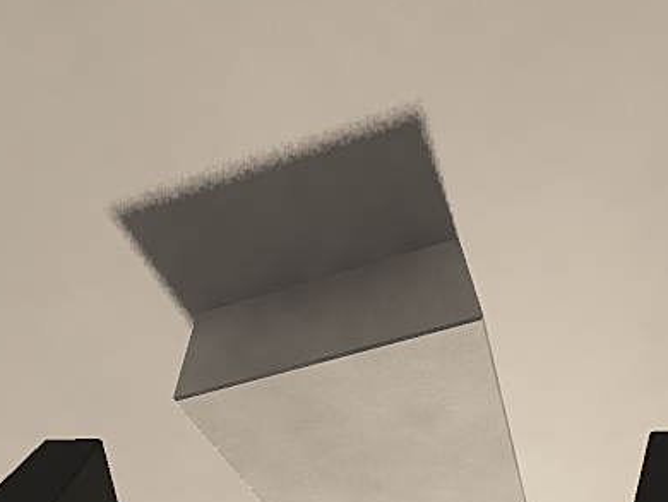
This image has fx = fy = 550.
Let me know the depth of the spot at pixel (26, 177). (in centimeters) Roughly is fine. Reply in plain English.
The spot at pixel (26, 177) lies at roughly 16 centimeters from the camera.
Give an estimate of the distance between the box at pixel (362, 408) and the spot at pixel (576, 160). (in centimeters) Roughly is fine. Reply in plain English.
The segment joining the box at pixel (362, 408) and the spot at pixel (576, 160) has a length of 9 centimeters.
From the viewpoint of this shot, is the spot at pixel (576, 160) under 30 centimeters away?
Yes.
